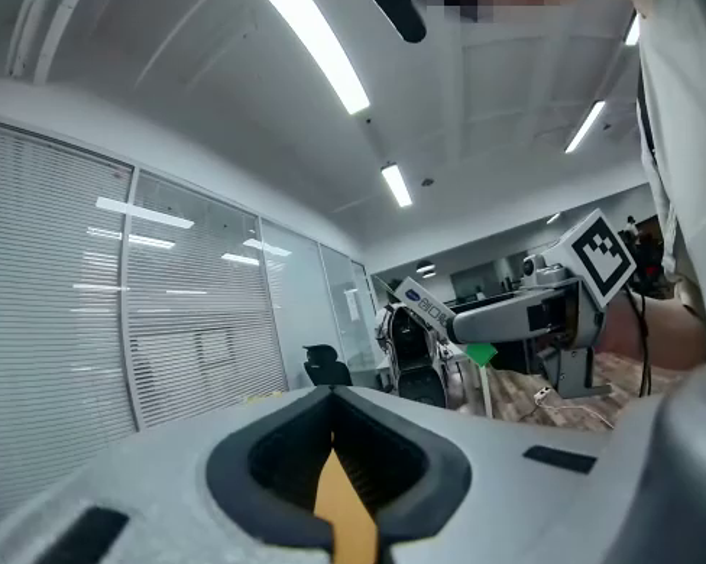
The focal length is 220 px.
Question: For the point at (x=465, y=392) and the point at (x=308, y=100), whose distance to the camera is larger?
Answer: the point at (x=465, y=392)

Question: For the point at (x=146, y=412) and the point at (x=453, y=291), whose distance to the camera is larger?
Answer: the point at (x=453, y=291)

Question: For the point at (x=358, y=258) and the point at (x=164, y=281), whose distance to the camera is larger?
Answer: the point at (x=358, y=258)

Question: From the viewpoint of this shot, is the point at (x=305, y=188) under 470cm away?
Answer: yes

